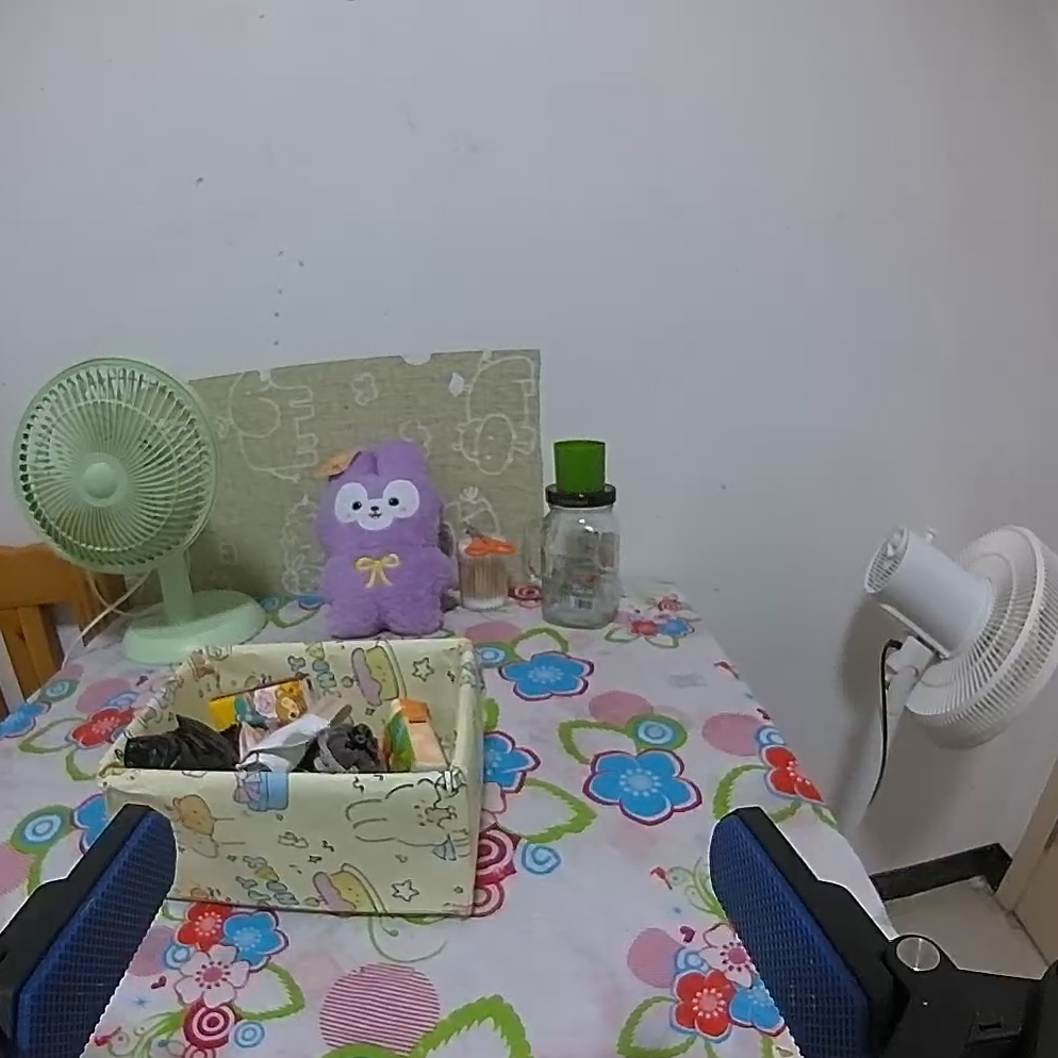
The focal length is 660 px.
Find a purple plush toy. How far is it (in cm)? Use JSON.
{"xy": [390, 572], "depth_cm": 66.4}
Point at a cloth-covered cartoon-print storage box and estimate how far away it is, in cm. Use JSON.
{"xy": [277, 840], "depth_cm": 30.9}
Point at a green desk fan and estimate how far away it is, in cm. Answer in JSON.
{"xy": [112, 446], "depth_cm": 53.6}
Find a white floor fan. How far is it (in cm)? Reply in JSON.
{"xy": [987, 620], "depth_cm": 56.6}
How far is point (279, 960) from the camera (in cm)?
30.6
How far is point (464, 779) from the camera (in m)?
0.30
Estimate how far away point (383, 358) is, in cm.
70.8
